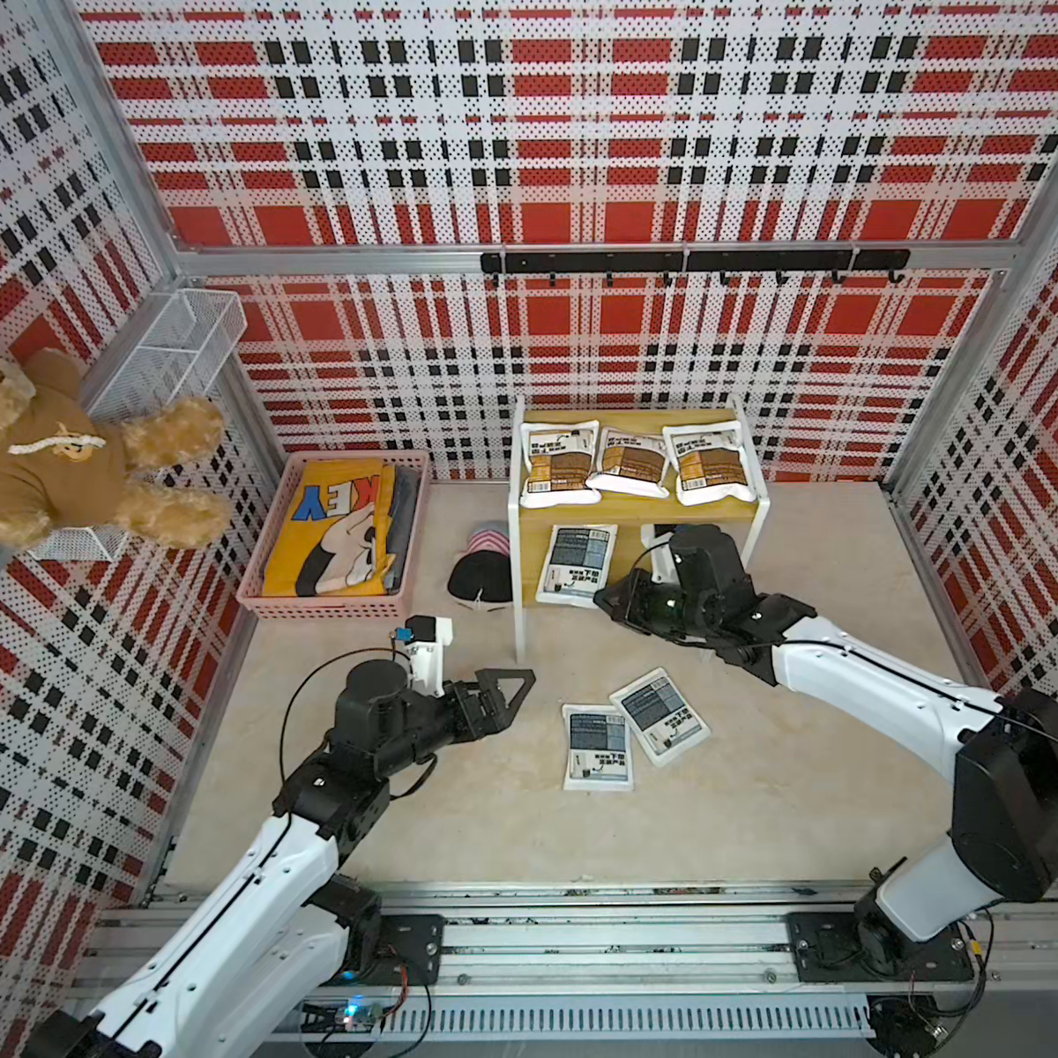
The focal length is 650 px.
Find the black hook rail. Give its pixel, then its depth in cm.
(554, 265), 90.5 cm
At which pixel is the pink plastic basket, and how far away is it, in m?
(249, 592), 1.015 m
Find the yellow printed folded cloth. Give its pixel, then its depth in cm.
(336, 535), 106.1 cm
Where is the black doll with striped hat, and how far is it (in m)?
(481, 578), 0.989 m
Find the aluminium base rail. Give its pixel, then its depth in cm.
(767, 974), 73.8 cm
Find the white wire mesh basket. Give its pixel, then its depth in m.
(176, 338), 0.915 m
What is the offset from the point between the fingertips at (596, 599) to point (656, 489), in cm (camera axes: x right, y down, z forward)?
6.5, -13.5, -9.7
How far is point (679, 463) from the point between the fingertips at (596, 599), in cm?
20.6
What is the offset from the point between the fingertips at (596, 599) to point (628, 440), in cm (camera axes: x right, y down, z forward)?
3.7, -20.0, -5.1
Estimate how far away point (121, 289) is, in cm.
82.7
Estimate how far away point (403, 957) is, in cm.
73.7
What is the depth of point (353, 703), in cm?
58.2
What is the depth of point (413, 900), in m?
0.838
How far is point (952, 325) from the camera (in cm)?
103.0
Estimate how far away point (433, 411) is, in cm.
117.7
